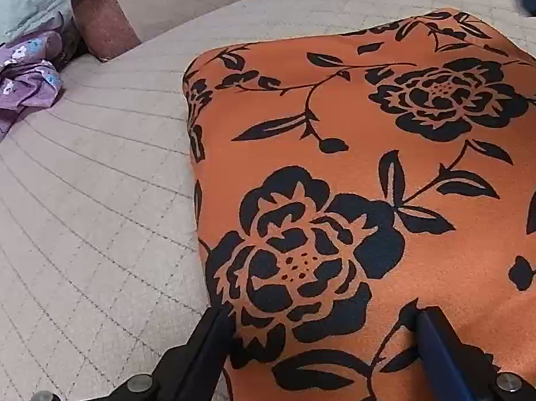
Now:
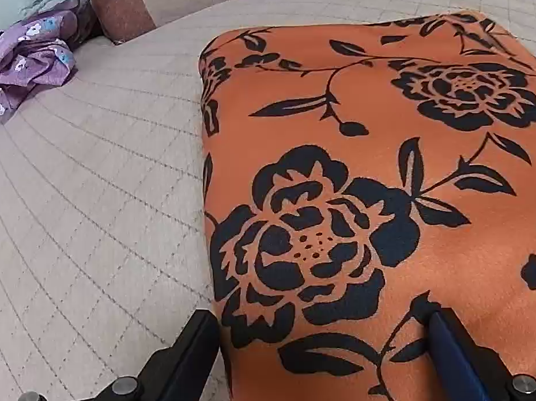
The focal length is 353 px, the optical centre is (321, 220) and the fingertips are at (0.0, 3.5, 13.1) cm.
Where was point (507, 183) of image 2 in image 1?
[490, 186]
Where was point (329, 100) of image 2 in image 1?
[309, 117]
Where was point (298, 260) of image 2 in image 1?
[285, 282]
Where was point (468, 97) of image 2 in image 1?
[445, 104]
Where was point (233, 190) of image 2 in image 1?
[221, 216]
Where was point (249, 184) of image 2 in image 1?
[236, 210]
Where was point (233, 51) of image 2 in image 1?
[213, 72]
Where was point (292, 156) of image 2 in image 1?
[275, 179]
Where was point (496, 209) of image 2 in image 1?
[480, 213]
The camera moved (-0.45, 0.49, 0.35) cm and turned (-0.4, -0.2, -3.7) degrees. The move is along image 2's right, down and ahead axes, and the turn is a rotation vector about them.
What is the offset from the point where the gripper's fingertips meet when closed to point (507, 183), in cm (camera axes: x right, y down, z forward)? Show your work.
In image 1: (490, 186)
Lens distortion: too large to triangulate
Estimated depth ≈ 12.4 cm
Right of the camera ≈ 7.3 cm
Down from the camera ≈ -1.5 cm
Offset = (right, down, depth) − fingertips = (7.3, -1.5, 12.4) − (0.0, 3.5, 13.1) = (7.3, -5.0, -0.7) cm
If I closed now, would that point be between the fingertips? no
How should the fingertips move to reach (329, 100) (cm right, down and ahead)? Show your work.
In image 1: (309, 117)
Lens distortion: too large to triangulate
Estimated depth ≈ 15.9 cm
Right of the camera ≈ 0.4 cm
Down from the camera ≈ -5.7 cm
Offset = (right, down, depth) − fingertips = (0.4, -5.7, 15.9) − (0.0, 3.5, 13.1) = (0.4, -9.2, 2.8) cm
If I closed now, would that point be between the fingertips? no
